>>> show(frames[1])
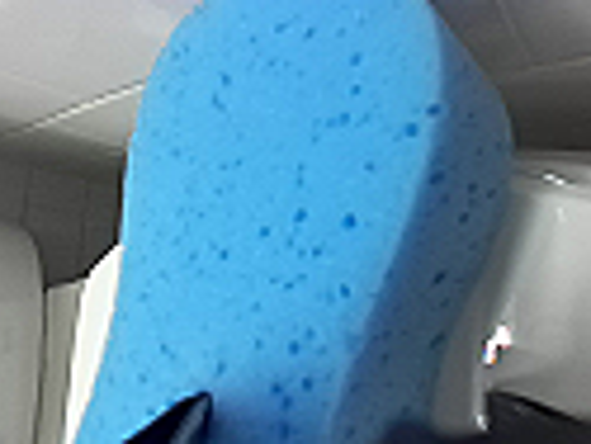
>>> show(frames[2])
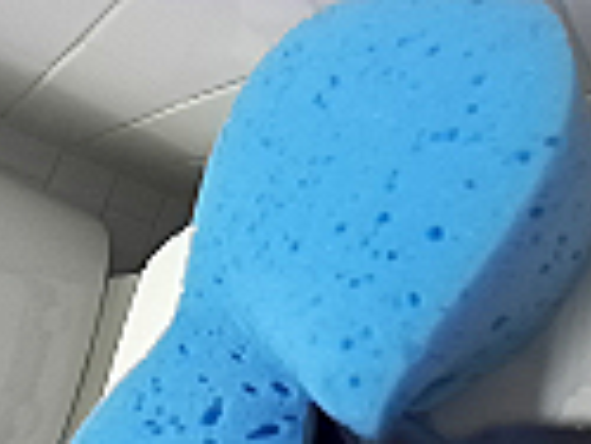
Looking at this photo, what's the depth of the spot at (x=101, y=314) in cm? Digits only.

39.9

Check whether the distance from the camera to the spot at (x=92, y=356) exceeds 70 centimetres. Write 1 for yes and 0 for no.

0

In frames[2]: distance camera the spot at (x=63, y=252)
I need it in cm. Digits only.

39.0

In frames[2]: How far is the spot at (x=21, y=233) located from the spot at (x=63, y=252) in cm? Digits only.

4.1

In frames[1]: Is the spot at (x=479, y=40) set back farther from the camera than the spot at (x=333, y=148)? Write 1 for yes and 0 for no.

1

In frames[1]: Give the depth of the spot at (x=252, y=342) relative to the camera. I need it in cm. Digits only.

9.6

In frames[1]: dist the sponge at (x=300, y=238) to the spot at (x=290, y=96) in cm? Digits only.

3.6

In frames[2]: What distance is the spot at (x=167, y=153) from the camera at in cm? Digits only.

43.8

